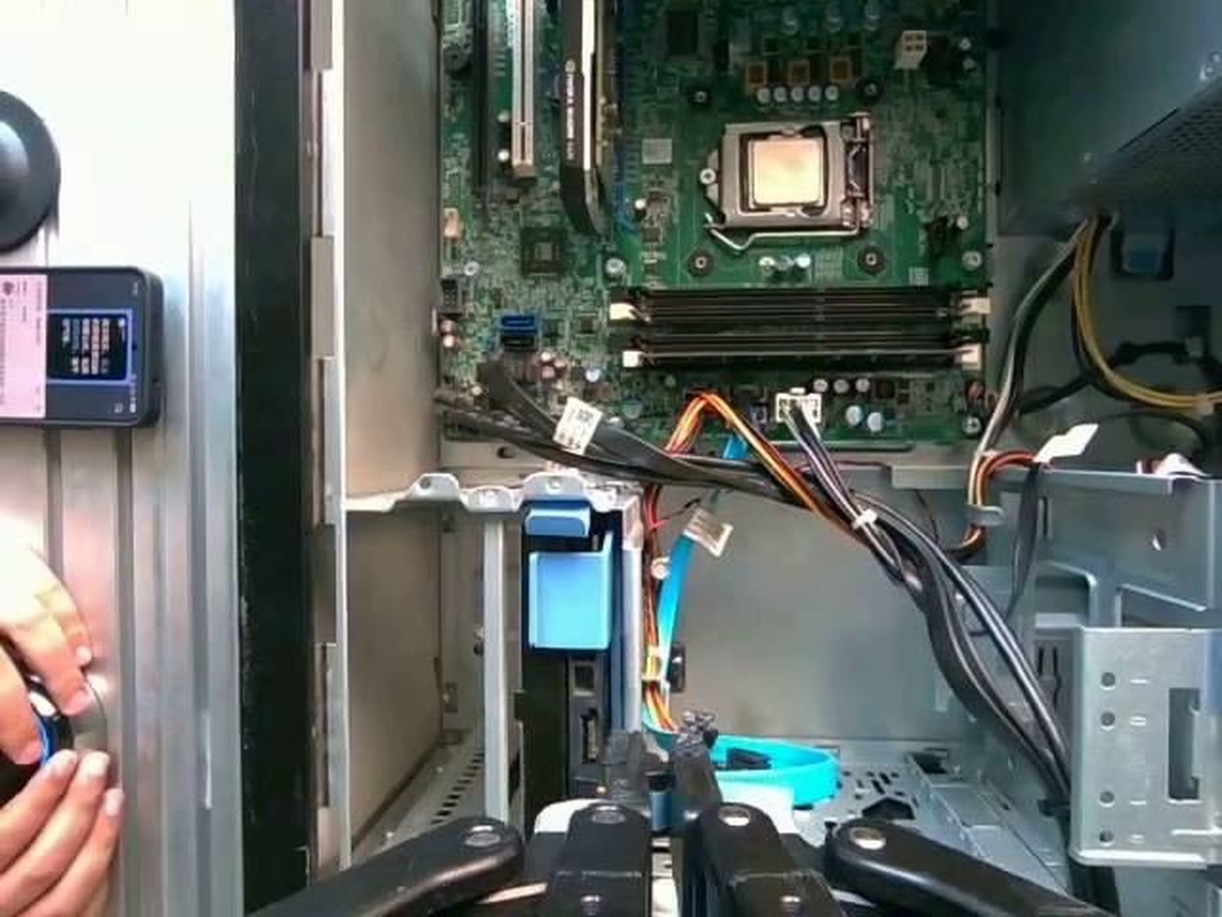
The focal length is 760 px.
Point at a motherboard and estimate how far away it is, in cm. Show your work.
Location: (707, 195)
Edges: (442, 223), (988, 223)
Size in pixels = 988 - 442 = 546 px
Physical size ~ 24.3 cm
Depth = focal length * physical size / size in pixels = 760 * 24.3 / 546 = 33.8 cm
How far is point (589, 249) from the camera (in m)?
0.343
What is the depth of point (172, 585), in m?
0.382
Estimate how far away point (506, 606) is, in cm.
21.4
